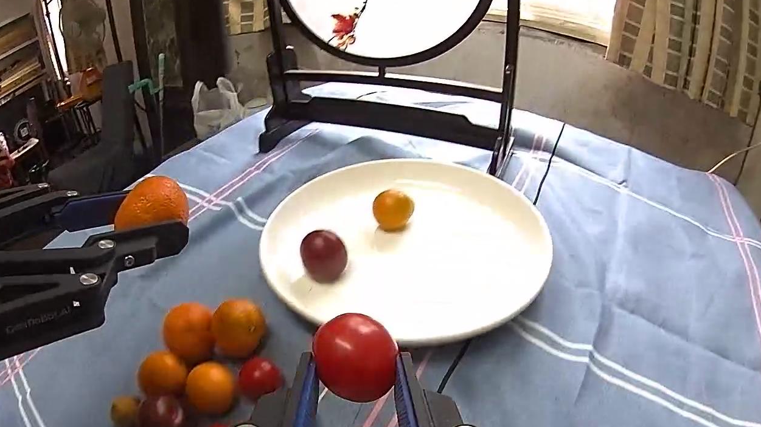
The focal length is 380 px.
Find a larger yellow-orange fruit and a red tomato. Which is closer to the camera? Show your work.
Larger yellow-orange fruit: at (157, 200), depth ≈ 16.3 cm
Red tomato: at (356, 353), depth ≈ 11.2 cm
Depths: 11.2 < 16.3
Closer: red tomato
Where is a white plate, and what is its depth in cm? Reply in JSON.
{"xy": [471, 257], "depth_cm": 32.4}
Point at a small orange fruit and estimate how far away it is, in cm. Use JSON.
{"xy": [210, 389], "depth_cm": 22.3}
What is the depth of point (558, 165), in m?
0.458
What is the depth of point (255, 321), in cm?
26.2
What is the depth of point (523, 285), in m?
0.270
